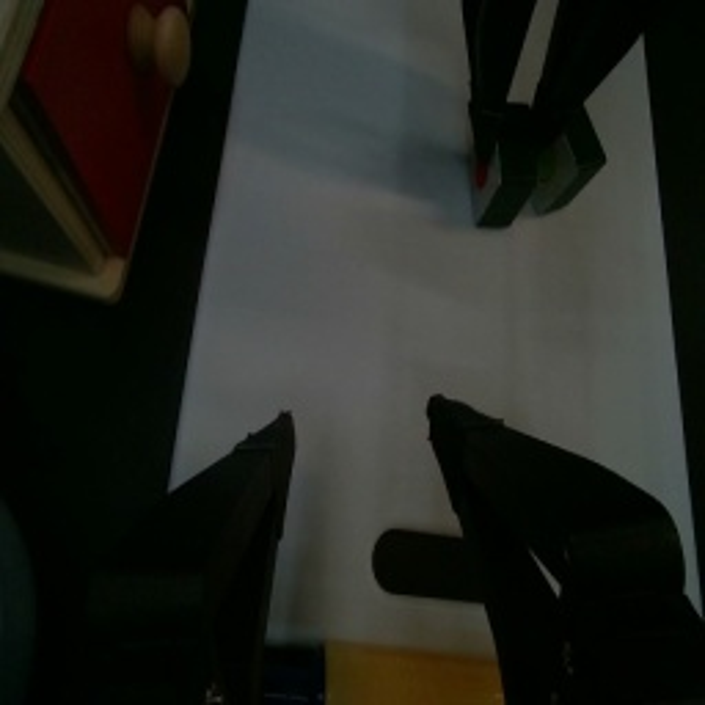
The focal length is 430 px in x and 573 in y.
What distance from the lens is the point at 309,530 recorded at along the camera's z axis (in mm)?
191

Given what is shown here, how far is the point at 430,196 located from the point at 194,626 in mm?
208

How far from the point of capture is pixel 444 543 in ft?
0.65

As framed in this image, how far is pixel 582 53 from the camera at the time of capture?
0.542 feet

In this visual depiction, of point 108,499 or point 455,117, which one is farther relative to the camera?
point 455,117

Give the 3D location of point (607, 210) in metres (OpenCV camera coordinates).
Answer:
(0.154, -0.068, 0.255)

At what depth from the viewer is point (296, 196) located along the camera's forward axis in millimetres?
223

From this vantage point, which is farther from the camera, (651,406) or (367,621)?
(651,406)

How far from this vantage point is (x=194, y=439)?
0.625 ft

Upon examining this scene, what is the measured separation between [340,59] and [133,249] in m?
0.14

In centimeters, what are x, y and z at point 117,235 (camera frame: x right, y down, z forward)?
(-10.3, -4.1, 18.3)

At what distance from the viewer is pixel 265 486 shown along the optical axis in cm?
10.8

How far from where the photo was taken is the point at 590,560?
0.07 metres

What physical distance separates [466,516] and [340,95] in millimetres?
193

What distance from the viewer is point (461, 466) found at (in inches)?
4.72

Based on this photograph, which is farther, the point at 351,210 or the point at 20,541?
the point at 351,210

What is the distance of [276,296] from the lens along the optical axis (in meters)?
0.21

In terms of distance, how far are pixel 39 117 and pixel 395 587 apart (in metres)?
0.19

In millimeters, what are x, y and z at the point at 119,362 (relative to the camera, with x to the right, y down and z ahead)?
(-106, 1, 192)

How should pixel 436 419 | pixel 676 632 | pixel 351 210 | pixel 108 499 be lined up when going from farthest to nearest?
pixel 351 210
pixel 108 499
pixel 436 419
pixel 676 632

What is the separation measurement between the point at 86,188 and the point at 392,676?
0.18 metres

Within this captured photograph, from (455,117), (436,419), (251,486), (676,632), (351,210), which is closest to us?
(676,632)

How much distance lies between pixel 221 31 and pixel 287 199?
0.09m
